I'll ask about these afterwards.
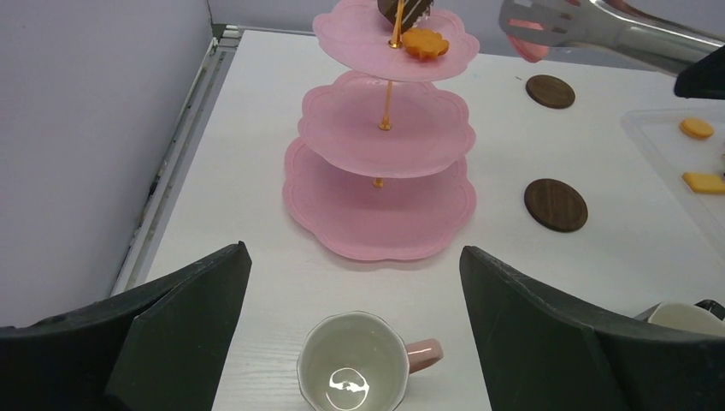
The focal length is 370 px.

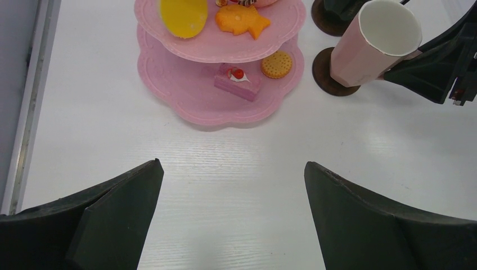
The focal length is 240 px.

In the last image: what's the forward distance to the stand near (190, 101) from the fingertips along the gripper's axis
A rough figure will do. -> approximately 190mm
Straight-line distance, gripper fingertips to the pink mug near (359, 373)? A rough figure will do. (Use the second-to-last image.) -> approximately 248mm
